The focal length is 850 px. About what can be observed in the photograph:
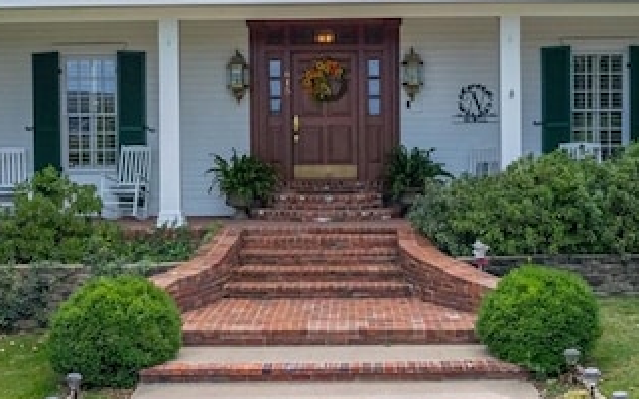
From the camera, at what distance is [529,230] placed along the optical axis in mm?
8614

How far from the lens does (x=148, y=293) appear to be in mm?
6589

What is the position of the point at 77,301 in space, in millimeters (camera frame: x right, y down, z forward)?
(-1782, 743, 6393)

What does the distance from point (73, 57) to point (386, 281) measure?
573 centimetres

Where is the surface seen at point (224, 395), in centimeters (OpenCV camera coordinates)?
(-65, 134, 598)

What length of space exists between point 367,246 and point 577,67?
4.45m

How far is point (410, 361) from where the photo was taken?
21.0 ft

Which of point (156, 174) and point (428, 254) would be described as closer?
point (428, 254)

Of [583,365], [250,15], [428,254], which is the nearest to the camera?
[583,365]

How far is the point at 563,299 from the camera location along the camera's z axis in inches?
247

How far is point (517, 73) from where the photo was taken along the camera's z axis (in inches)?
400

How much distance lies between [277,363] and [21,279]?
3368 mm

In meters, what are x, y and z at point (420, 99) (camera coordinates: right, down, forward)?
(1.38, -1.36, 11.57)

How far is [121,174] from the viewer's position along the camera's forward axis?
1131 cm

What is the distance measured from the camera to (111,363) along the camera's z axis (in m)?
6.19

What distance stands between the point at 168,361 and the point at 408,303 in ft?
8.51

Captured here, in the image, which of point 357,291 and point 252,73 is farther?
point 252,73

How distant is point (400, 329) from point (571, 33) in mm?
6296

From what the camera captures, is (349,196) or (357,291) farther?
(349,196)

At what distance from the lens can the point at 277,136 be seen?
37.8 ft

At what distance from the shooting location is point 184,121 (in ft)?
38.2

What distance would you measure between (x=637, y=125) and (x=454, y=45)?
2.67 meters

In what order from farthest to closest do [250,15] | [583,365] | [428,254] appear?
[250,15] > [428,254] > [583,365]
